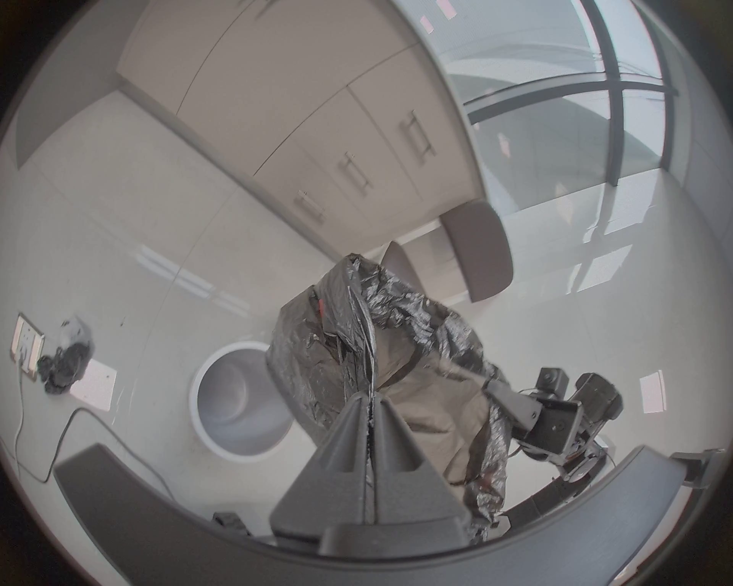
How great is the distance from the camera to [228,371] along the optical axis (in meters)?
0.471

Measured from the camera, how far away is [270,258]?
0.719 metres

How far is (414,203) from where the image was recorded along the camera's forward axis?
0.675m

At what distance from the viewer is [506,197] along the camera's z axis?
1.115m

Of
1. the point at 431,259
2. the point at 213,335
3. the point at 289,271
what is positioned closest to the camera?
the point at 213,335

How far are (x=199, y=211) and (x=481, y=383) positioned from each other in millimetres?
825

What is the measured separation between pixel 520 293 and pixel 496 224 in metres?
0.681

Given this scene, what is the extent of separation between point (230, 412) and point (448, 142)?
1.013 meters

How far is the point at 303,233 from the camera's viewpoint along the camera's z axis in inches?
35.49

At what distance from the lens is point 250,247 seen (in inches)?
25.76

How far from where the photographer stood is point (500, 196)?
1.113m

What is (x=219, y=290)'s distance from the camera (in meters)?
0.526

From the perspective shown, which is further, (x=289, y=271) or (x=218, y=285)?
(x=289, y=271)

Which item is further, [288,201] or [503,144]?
[503,144]

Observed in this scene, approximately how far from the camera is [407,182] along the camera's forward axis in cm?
60.4

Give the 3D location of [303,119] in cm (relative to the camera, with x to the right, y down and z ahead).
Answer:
(-18.0, -49.7, 43.2)

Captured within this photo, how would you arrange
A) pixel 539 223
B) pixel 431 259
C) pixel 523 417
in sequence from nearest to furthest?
pixel 523 417
pixel 431 259
pixel 539 223

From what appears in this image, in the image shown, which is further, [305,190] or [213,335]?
[305,190]

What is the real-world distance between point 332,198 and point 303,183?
0.118m

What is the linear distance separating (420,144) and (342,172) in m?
0.261

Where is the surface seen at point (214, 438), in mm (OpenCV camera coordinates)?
(-287, 274, 258)

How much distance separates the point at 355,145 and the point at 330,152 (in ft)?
0.265

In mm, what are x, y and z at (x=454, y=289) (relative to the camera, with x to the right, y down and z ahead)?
(539, -22, 1150)
